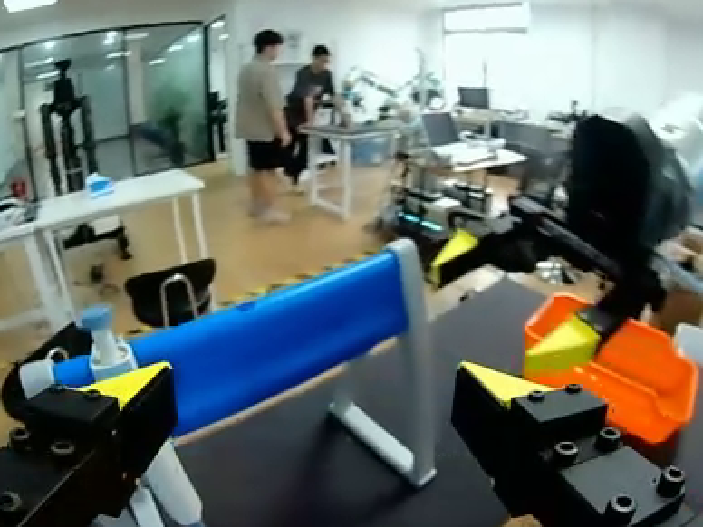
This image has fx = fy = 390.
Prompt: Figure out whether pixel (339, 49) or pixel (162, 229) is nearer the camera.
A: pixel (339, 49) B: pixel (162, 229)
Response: B

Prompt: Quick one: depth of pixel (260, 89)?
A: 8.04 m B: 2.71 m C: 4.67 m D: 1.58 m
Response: B

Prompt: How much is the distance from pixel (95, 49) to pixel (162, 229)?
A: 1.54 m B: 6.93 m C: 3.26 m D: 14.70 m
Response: C

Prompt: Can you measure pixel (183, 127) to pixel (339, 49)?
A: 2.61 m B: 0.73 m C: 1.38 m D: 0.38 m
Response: A

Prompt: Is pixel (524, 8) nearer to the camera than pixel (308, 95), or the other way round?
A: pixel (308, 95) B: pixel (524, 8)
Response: A

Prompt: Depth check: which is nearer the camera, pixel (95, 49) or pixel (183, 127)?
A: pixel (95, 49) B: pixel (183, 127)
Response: A

